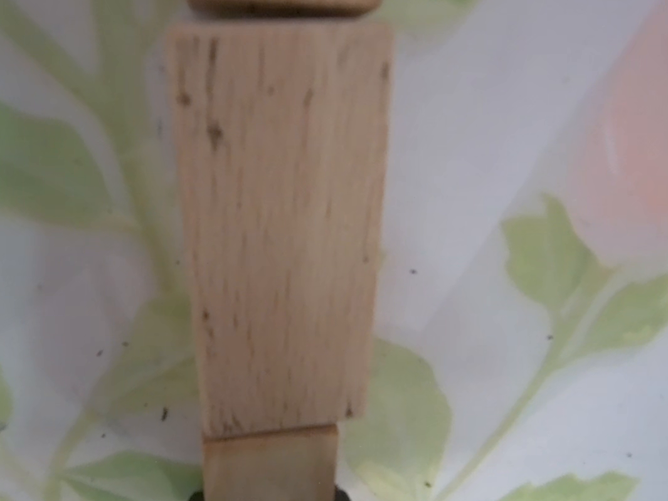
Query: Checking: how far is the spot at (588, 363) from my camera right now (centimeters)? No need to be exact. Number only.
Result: 11
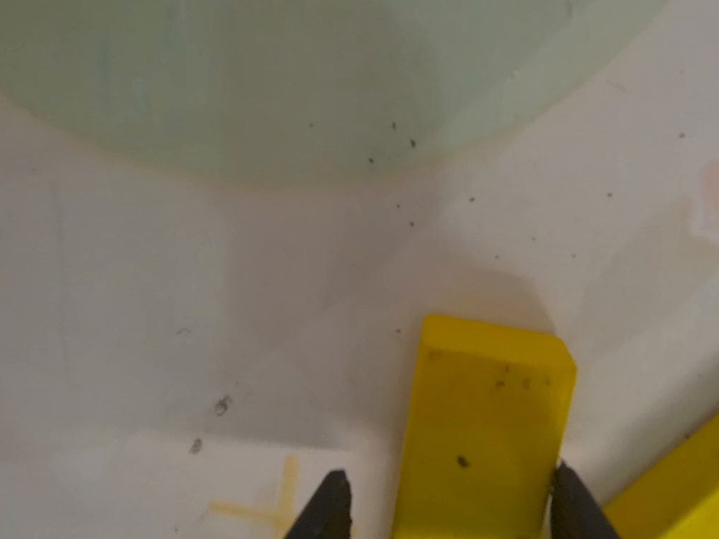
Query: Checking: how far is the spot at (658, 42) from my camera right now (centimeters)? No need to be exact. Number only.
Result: 8
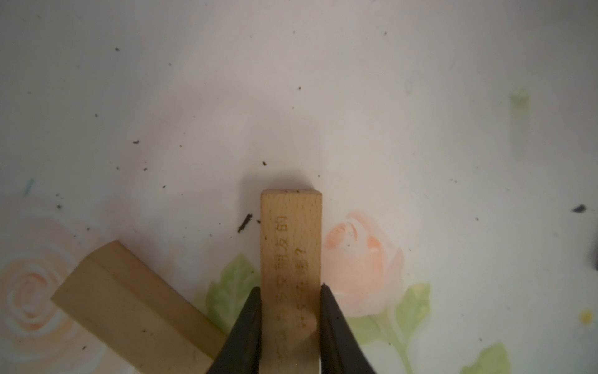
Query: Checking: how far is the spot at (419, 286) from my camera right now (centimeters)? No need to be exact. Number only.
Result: 11
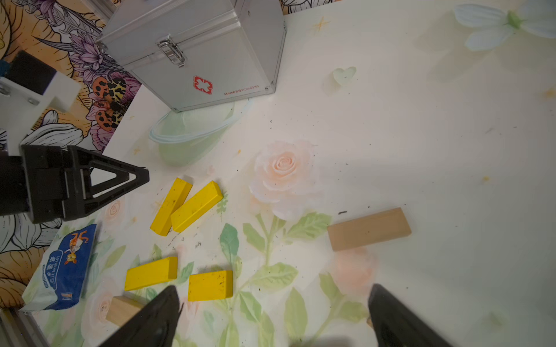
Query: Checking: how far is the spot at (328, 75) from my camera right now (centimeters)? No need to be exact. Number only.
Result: 31
